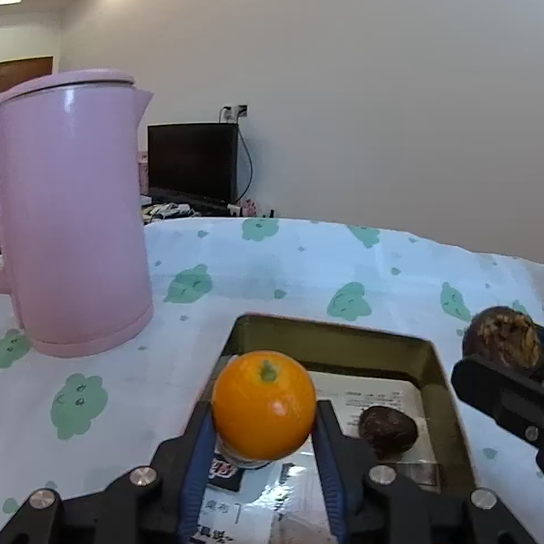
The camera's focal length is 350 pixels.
Input: Working up from the photo's lower edge, would the pink kettle be met later than the orange seen at <263, 403>?
Output: Yes.
Input: Turn the picture a quarter turn clockwise: would the orange seen at <263, 403> be below or above the pink kettle?
Output: Below.
Input: To approach the pink kettle, should a gripper at the image's centre head right or left in the picture?
Output: Left.
Input: For which would a laser rangefinder at the camera measure a longer light flight time: the pink kettle or the orange seen at <263, 403>?
Output: The pink kettle.
Input: If the arm drove the camera straight at either of the orange seen at <263, 403> or the pink kettle at the same speed, which would leave more time to stop before impact?
Output: The pink kettle.
